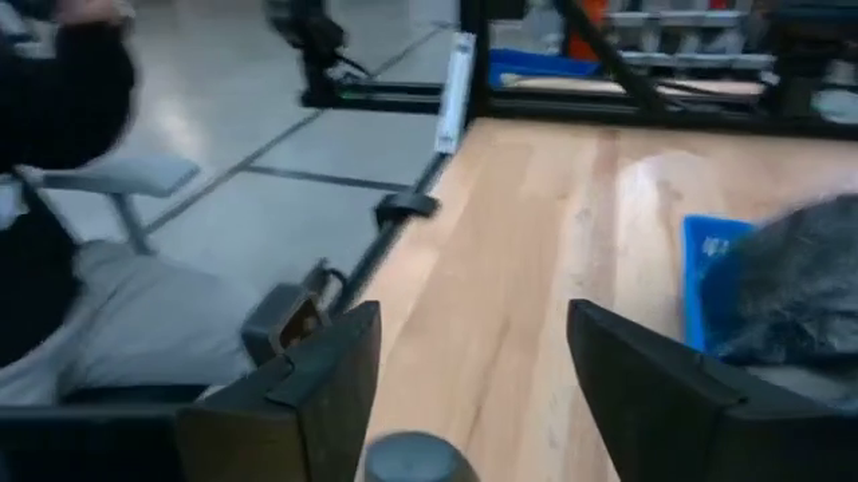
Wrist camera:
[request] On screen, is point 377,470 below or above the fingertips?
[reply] Point 377,470 appears below the fingertips in the shot.
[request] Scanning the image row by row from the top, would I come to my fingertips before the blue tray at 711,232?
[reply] No.
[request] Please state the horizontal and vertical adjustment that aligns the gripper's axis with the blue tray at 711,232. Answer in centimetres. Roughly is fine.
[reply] Move 18 cm right and 4 cm down.
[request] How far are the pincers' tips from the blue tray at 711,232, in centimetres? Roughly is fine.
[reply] The blue tray at 711,232 is 25 cm away.
